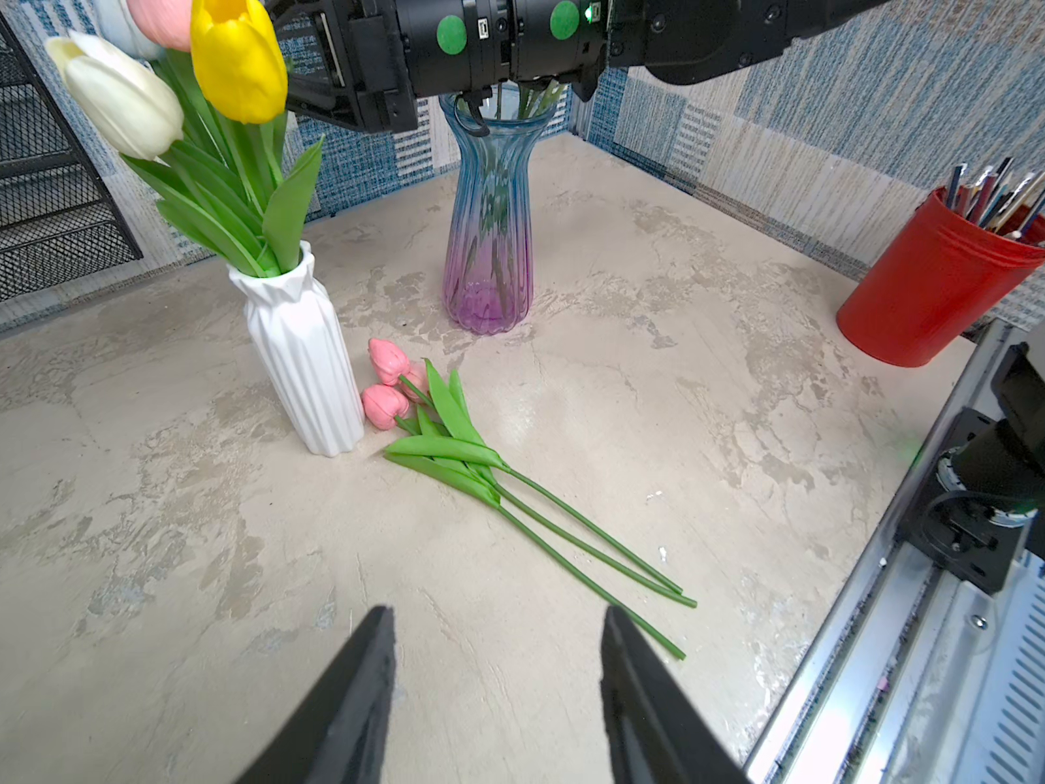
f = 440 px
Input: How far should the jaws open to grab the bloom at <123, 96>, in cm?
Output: about 2.8 cm
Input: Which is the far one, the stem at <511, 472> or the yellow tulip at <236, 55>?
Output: the stem
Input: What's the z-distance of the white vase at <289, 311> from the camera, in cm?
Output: about 28.6 cm
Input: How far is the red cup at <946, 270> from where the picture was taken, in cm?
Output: about 44.1 cm
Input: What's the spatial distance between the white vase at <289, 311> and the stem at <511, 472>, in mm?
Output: about 210 mm
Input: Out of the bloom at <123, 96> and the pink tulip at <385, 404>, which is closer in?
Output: the bloom
